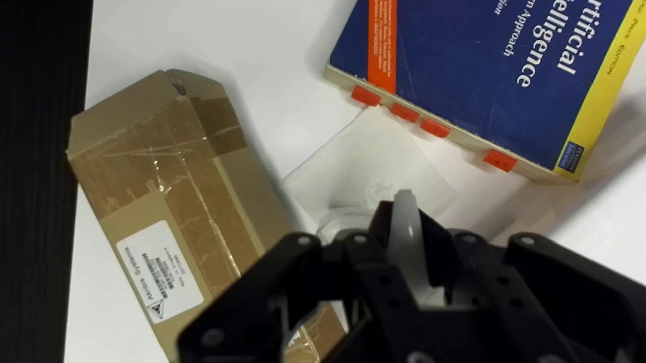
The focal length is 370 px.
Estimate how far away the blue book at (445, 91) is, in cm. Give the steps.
Real span ~ 23.3 cm
Endpoints: (352, 91), (618, 91)
Apparent span = 618 - 352 = 266 px
Depth = focal length * real span / apparent span = 370 * 23.3 / 266 = 32.4 cm
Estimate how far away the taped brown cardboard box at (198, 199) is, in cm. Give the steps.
Real span ~ 13.9 cm
Endpoints: (110, 243), (261, 169)
Apparent span = sqrt((261 - 110)**2 + (243 - 169)**2) = 168 px
Depth = focal length * real span / apparent span = 370 * 13.9 / 168 = 30.6 cm
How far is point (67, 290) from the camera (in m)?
1.127
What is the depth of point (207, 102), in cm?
30.7
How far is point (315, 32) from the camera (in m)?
0.359
